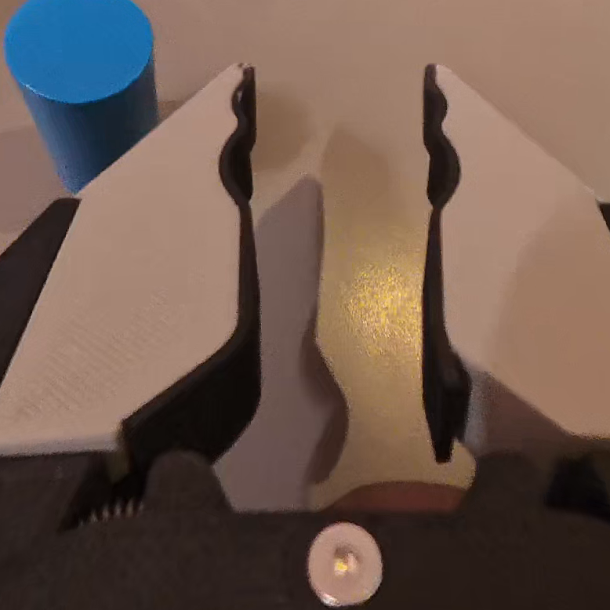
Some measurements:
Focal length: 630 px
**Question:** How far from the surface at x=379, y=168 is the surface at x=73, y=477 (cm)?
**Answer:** It's about 14.9 cm.

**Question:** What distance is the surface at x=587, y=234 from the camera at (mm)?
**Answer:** 86 mm from the camera.

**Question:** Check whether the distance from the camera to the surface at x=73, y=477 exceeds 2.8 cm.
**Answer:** Yes

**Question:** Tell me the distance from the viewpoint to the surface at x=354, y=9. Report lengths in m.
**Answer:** Roughly 0.204 m.

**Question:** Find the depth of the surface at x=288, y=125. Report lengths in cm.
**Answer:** It's roughly 19.3 cm from the lens.

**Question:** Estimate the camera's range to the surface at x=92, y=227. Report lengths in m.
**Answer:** The depth is 0.090 m.

